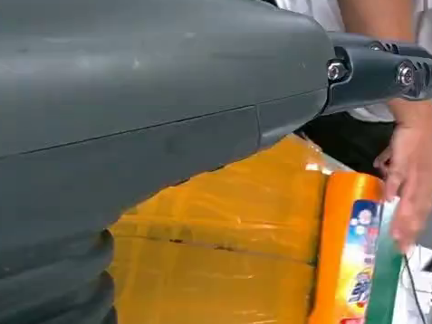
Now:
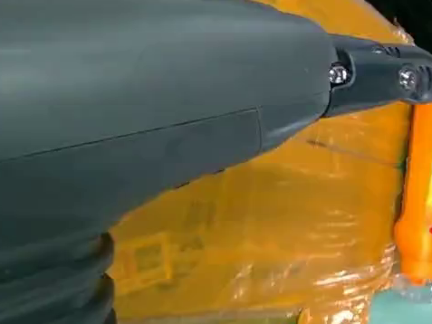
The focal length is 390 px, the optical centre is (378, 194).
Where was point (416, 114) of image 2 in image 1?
[325, 213]
